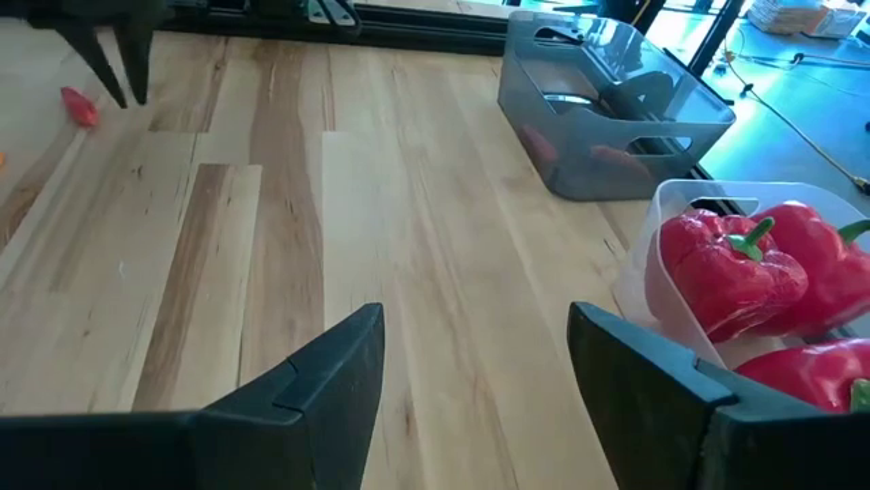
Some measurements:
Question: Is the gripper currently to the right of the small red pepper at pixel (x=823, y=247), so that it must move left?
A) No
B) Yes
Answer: A

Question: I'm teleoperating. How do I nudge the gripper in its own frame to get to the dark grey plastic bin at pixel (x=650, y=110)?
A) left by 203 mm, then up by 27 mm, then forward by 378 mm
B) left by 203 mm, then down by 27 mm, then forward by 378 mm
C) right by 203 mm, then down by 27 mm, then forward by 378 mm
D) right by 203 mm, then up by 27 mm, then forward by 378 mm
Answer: D

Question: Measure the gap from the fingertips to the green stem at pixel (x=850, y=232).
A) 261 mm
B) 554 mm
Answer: A

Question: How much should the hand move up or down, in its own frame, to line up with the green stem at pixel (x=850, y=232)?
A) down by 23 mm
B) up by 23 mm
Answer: A

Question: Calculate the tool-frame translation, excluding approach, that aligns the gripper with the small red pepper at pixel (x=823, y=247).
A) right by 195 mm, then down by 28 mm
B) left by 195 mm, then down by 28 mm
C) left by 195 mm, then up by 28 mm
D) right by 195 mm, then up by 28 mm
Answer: A

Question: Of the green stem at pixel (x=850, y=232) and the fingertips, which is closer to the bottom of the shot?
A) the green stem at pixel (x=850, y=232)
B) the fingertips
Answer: B

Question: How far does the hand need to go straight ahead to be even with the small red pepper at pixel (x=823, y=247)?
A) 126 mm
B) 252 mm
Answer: A

